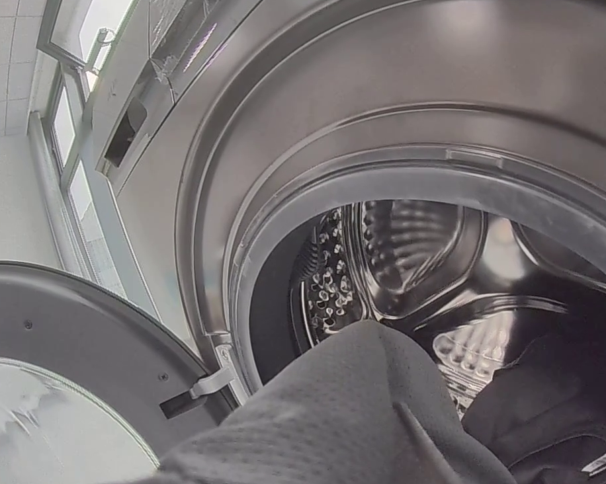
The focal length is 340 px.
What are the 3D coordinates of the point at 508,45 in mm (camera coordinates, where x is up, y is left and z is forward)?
(68, -69, 93)

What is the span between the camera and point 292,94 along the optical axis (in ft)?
0.54

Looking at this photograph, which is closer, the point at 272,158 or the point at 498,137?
the point at 498,137

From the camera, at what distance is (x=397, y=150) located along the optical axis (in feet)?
0.45

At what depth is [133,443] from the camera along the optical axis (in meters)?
0.27

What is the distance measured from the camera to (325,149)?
165 mm

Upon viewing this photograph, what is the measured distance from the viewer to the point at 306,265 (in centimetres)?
27.4

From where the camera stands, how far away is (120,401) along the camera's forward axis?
275mm

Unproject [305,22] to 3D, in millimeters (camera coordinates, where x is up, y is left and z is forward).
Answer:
(101, 1, 139)

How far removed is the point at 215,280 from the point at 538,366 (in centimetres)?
30.2

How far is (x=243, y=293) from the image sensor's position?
0.802 feet

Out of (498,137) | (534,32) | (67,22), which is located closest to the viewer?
(534,32)

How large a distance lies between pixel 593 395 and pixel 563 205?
23.1cm

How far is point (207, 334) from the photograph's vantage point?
0.33 m

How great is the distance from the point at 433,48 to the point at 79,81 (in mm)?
2871

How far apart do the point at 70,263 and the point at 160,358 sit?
326.1 cm

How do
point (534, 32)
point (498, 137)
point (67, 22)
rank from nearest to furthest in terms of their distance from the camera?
point (534, 32) < point (498, 137) < point (67, 22)

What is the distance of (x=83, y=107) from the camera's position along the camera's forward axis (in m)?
2.17

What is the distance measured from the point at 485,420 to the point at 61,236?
3.54m

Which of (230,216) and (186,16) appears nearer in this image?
(186,16)

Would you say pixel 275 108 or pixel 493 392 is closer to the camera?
pixel 275 108

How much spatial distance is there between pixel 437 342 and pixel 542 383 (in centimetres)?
24.4

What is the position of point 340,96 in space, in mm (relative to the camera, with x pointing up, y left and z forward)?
(67, -16, 149)
